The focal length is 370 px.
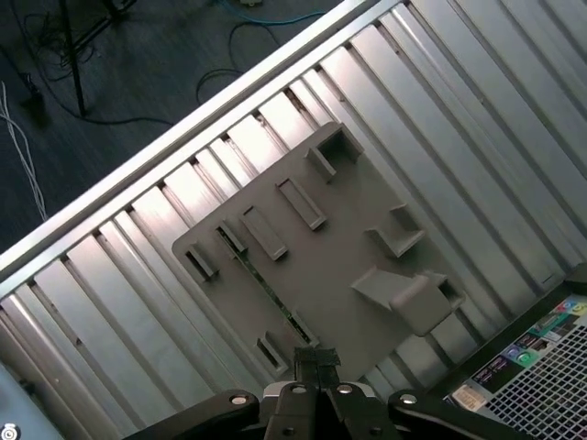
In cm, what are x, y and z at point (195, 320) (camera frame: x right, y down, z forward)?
(-9.5, 9.4, 35.8)

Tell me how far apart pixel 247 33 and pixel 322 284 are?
1142 mm

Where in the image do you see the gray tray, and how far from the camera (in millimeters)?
(349, 276), 357 millimeters

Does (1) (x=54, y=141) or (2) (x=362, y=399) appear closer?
(2) (x=362, y=399)

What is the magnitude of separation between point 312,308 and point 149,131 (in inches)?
41.59

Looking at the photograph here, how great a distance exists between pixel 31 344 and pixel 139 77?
3.543 feet

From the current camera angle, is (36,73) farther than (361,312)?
Yes

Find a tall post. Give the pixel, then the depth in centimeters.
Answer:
(404, 298), 22.1 centimeters

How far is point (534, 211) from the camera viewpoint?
0.373 meters

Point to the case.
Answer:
(550,358)

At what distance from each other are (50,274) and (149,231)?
10.5cm

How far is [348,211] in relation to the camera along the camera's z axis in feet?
1.178

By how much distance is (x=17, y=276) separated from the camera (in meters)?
0.351

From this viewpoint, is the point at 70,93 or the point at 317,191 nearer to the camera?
the point at 317,191

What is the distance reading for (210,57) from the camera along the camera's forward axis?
1.221 metres

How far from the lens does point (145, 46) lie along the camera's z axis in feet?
3.965

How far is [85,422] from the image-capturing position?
13.77 inches

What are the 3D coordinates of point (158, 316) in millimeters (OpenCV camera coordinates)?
(-132, 90, 357)

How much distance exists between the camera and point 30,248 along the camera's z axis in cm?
35.1

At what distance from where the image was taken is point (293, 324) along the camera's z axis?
13.17 inches
